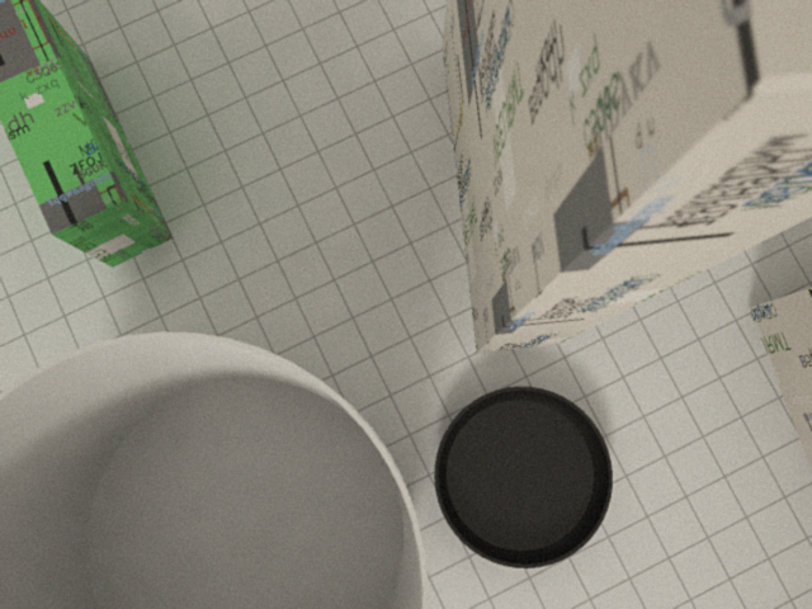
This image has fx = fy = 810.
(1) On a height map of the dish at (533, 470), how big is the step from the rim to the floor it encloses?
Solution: About 7 mm.
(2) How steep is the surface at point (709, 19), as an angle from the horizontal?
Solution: About 90°.
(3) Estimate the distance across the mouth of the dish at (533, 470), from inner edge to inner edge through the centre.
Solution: About 50 mm.
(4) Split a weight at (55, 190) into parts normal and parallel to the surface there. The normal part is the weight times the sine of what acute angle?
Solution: About 90°.
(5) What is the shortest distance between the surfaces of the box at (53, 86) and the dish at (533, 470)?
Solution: About 105 mm.
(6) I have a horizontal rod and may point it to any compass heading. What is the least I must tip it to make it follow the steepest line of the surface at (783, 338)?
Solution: About 90°.
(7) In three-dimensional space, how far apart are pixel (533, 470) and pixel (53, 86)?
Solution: About 174 mm.
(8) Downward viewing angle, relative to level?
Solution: About 82°.
